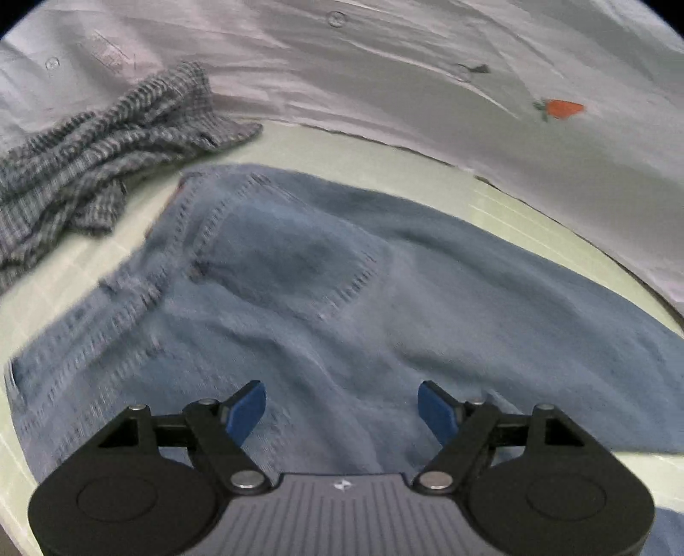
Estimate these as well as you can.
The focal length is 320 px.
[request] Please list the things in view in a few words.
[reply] Denim garment, checked cloth, pale sheet, light surface, gripper
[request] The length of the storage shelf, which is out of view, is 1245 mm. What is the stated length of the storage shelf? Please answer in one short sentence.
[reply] The stated length of the storage shelf is 1245 mm.
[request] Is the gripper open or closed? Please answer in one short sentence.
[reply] The gripper is open.
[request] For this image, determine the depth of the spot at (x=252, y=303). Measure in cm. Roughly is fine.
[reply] 23cm
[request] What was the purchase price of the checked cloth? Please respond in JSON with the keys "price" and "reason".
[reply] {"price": null, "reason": "The price cannot be determined from the photo."}
